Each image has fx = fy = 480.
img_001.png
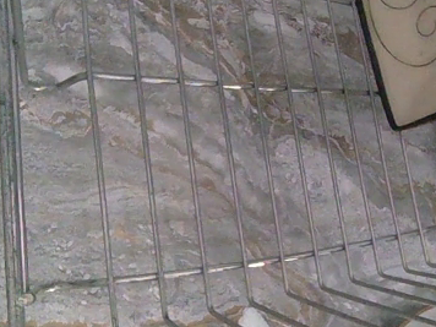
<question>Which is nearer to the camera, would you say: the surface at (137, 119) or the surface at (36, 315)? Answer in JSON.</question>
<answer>{"estimate": "surface at (36, 315)"}</answer>
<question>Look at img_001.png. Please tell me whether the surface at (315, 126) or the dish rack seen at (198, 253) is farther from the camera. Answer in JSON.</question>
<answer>{"estimate": "surface at (315, 126)"}</answer>
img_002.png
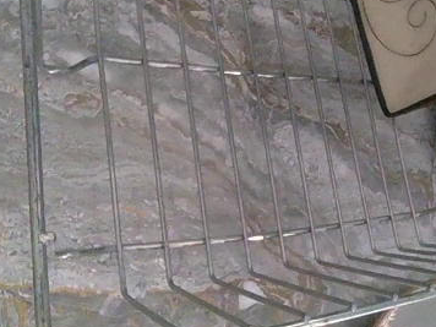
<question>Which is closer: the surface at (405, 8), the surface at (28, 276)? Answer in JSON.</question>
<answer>{"estimate": "surface at (28, 276)"}</answer>
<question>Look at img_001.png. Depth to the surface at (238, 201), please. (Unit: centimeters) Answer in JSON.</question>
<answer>{"estimate_cm": 31.2}</answer>
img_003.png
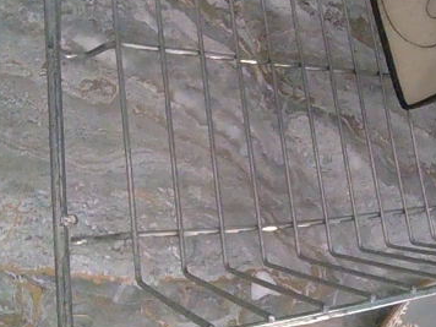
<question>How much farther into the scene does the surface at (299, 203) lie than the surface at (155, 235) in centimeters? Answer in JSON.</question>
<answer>{"estimate_cm": 5.3}</answer>
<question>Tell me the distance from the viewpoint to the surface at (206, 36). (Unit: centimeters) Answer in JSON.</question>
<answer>{"estimate_cm": 34.5}</answer>
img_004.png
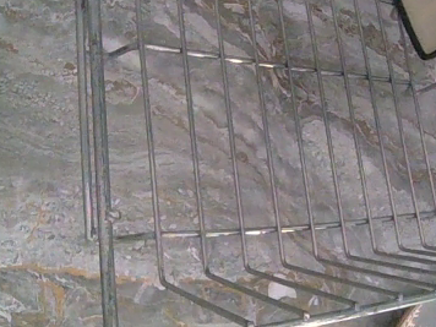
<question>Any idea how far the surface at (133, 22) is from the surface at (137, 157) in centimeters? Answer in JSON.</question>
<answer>{"estimate_cm": 9.0}</answer>
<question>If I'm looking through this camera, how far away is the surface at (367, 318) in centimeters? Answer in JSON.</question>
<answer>{"estimate_cm": 33.2}</answer>
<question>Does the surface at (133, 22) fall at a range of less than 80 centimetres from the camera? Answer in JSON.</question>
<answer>{"estimate": true}</answer>
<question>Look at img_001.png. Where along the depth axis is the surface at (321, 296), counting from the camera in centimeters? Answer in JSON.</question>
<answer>{"estimate_cm": 32.3}</answer>
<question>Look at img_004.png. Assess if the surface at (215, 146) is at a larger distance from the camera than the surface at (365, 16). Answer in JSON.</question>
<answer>{"estimate": false}</answer>
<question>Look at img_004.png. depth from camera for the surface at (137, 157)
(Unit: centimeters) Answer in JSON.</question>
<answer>{"estimate_cm": 29.6}</answer>
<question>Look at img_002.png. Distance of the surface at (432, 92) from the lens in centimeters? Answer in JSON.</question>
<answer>{"estimate_cm": 33.1}</answer>
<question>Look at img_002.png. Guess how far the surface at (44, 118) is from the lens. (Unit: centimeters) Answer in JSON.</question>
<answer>{"estimate_cm": 29.5}</answer>
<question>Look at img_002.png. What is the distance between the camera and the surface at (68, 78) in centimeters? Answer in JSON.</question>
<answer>{"estimate_cm": 30.8}</answer>
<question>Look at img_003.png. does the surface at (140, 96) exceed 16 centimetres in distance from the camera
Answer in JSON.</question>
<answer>{"estimate": true}</answer>
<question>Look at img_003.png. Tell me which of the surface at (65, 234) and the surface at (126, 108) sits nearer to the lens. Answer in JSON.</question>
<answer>{"estimate": "surface at (65, 234)"}</answer>
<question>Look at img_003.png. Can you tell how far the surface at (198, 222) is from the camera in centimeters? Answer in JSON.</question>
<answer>{"estimate_cm": 30.6}</answer>
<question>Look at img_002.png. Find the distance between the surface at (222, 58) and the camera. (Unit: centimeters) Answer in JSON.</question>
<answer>{"estimate_cm": 35.4}</answer>
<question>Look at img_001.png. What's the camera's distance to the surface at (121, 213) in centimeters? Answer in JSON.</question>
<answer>{"estimate_cm": 28.5}</answer>
